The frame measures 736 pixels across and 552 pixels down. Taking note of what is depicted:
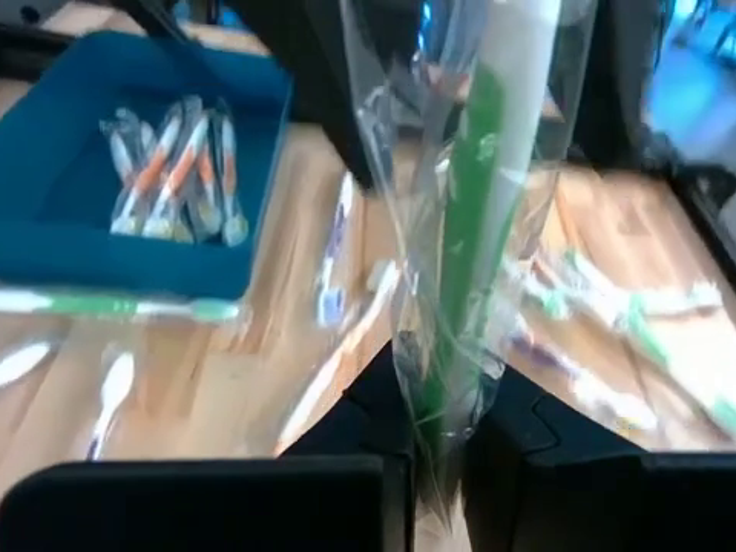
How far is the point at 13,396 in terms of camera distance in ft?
0.95

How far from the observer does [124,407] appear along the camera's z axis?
11.60 inches

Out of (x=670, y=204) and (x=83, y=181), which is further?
(x=670, y=204)

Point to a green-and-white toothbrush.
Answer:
(496,200)

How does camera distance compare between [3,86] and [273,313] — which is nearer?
[273,313]

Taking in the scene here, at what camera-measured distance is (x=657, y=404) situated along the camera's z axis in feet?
1.15

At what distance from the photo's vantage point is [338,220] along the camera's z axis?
0.42 metres

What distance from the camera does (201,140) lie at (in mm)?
445

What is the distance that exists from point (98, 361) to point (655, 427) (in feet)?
1.20

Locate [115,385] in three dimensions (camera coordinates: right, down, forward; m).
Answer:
(-0.148, 0.064, 0.299)

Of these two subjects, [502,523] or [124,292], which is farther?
[124,292]

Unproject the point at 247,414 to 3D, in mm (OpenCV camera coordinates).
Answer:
(-72, 83, 302)

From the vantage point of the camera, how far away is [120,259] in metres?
0.31

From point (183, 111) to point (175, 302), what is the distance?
0.712ft

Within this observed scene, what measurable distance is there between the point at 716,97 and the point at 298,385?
3590 millimetres

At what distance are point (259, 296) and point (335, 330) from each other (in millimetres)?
60

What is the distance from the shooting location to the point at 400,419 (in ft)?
0.22

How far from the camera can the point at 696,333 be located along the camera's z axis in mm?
402
